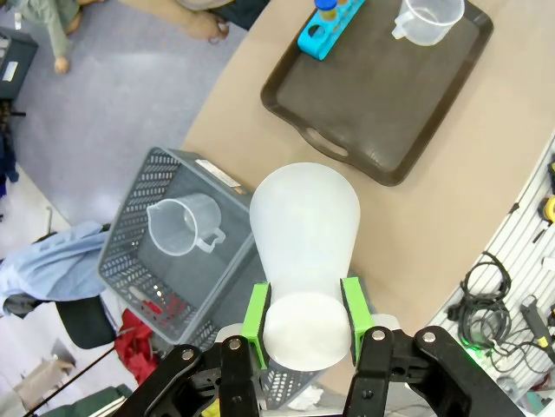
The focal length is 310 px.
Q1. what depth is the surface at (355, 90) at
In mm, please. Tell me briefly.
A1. From the viewpoint of this photo, the surface at (355, 90) is 507 mm away.

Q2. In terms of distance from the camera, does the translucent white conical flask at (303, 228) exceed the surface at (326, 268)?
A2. yes

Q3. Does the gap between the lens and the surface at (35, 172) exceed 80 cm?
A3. yes

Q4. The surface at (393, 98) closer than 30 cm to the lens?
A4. no

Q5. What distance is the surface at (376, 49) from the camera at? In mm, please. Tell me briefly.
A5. In this image, the depth of the surface at (376, 49) is roughly 484 mm.

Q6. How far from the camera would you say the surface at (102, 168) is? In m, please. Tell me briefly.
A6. The depth of the surface at (102, 168) is 1.734 m.

